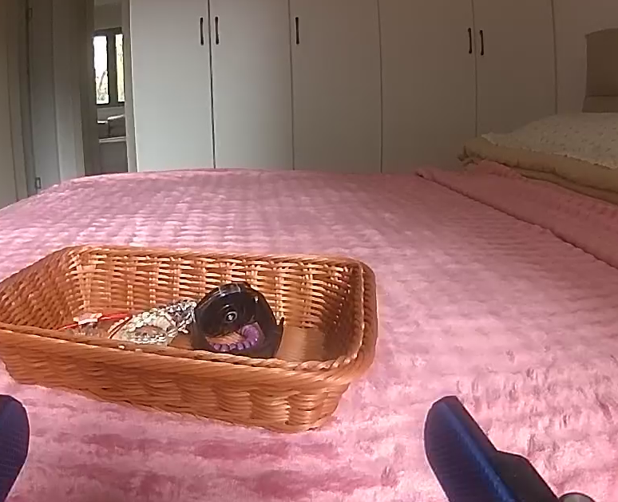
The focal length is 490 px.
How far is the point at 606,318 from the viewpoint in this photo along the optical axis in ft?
1.517

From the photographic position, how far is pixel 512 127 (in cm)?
226.0

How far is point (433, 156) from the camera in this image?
7.422 ft

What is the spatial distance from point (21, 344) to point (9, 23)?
3.057 metres

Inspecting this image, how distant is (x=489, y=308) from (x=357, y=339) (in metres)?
0.259

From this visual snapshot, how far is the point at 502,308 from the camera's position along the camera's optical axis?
485mm

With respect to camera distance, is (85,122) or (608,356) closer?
(608,356)

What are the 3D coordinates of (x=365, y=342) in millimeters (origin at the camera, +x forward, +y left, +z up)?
(279, -33, -52)

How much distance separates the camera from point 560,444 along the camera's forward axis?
267mm

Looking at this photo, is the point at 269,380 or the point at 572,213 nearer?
the point at 269,380

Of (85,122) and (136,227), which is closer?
(136,227)

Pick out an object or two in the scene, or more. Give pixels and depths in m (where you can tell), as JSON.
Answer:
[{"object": "shallow rectangular wicker basket", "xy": [297, 389], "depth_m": 0.252}, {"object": "thin red strand", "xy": [93, 320]}]

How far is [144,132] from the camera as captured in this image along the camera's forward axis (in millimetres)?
2079

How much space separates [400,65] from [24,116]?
2885 mm

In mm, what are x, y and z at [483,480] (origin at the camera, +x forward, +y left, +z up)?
(81, -34, -42)

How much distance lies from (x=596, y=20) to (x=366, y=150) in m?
1.311

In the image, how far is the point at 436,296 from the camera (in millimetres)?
509

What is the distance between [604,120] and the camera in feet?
3.618
